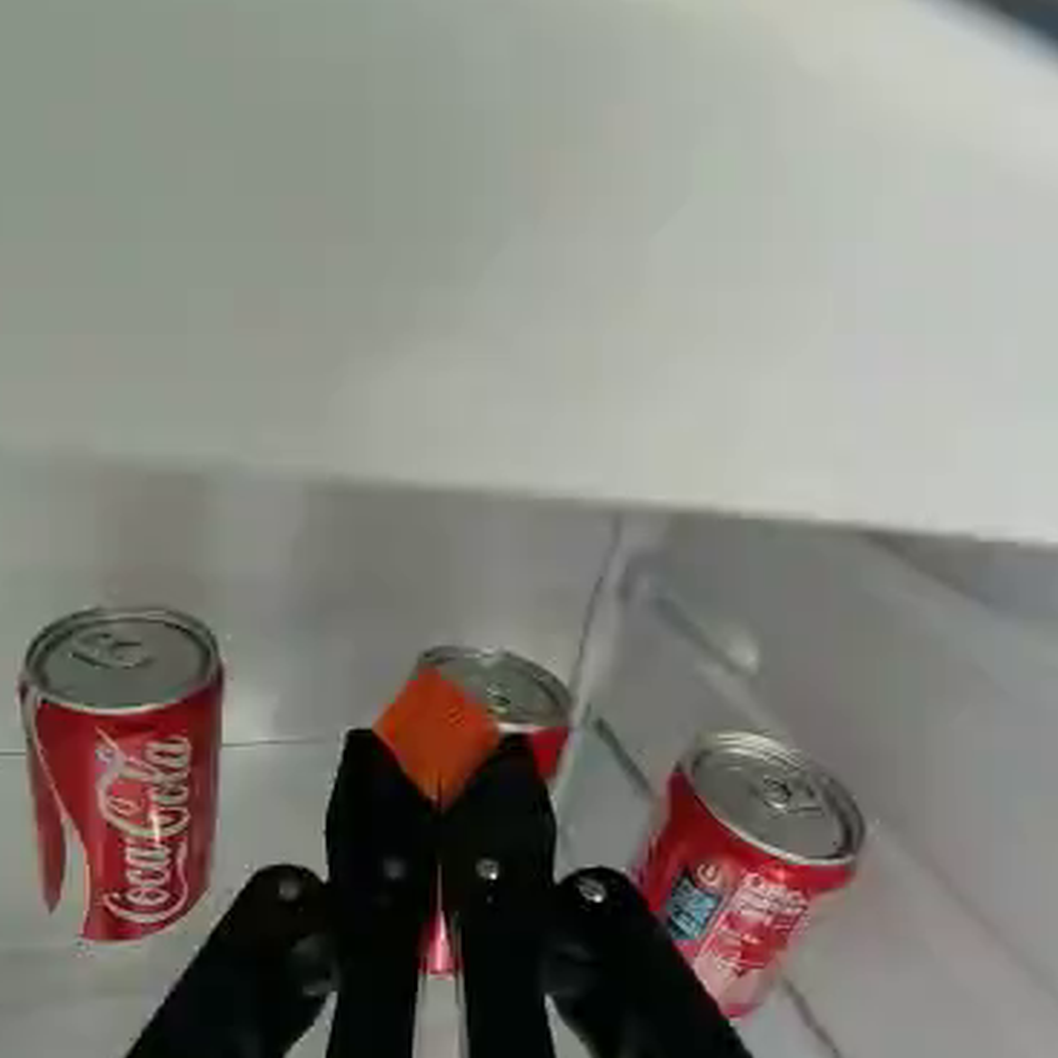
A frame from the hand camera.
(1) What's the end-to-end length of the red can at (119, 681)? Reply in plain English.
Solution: Tip to tip, the red can at (119, 681) measures about 11cm.
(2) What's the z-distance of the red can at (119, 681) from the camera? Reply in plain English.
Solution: The estimated depth of the red can at (119, 681) from the camera is 20cm.
